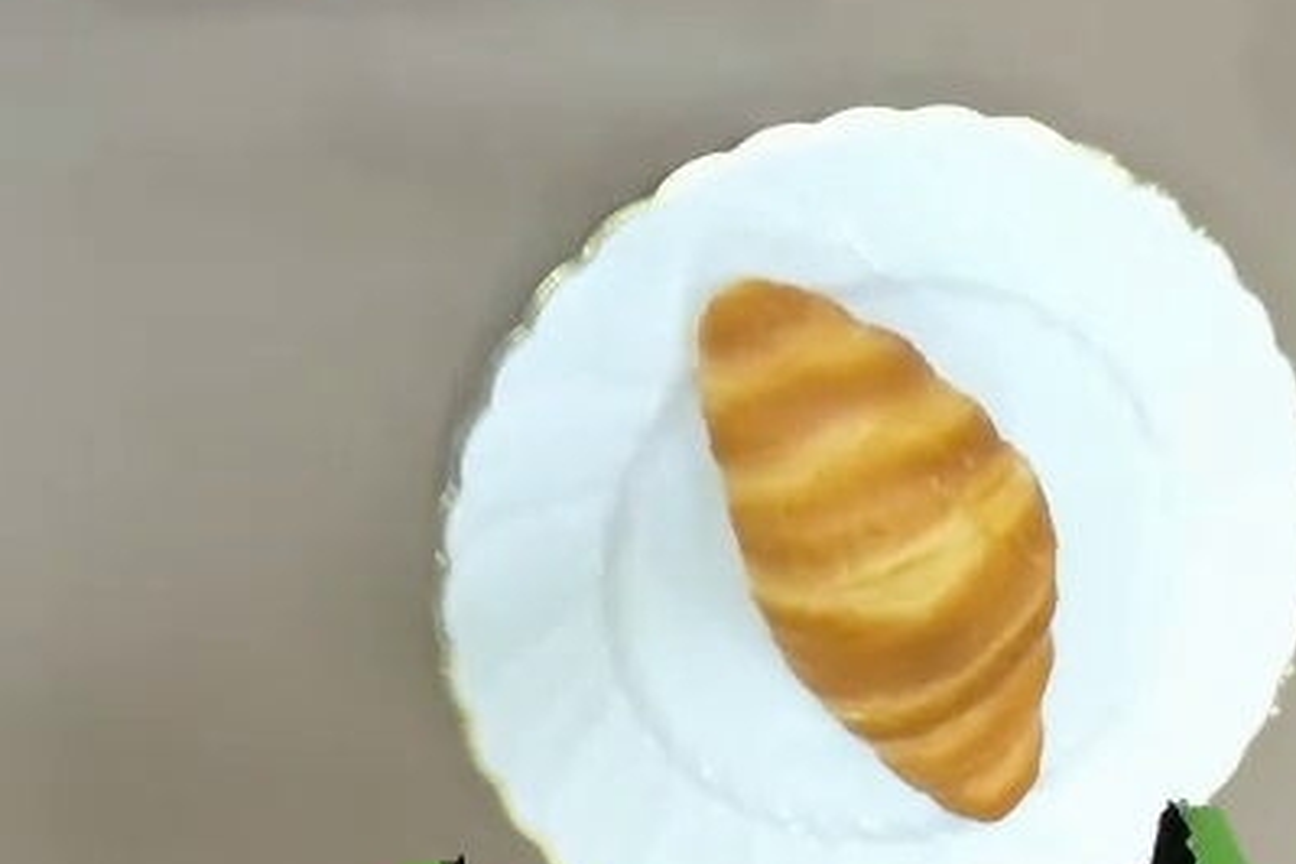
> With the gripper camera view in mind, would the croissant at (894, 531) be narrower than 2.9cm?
No.
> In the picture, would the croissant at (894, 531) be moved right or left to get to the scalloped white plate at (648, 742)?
Left.
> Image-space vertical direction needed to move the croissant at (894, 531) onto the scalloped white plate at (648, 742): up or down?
Down.
